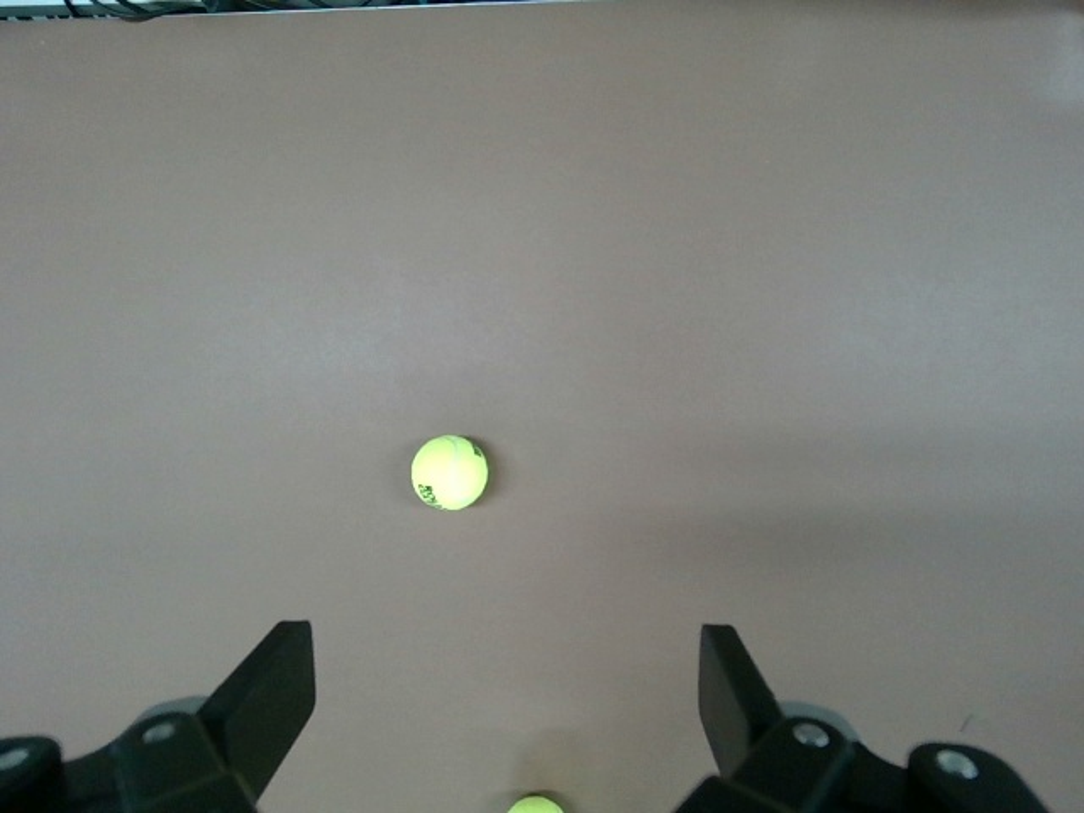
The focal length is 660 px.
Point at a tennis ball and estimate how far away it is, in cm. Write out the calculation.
Position in the image: (449, 473)
Endpoints: (412, 472), (486, 472)
Span in the image = 486 − 412 = 74 px
Actual span ≈ 6.6 cm
Depth = focal length × actual span ÷ span in the image = 660 × 6.6 ÷ 74 = 58.9 cm
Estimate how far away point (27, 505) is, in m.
0.660
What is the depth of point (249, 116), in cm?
62.7
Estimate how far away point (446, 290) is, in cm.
62.7
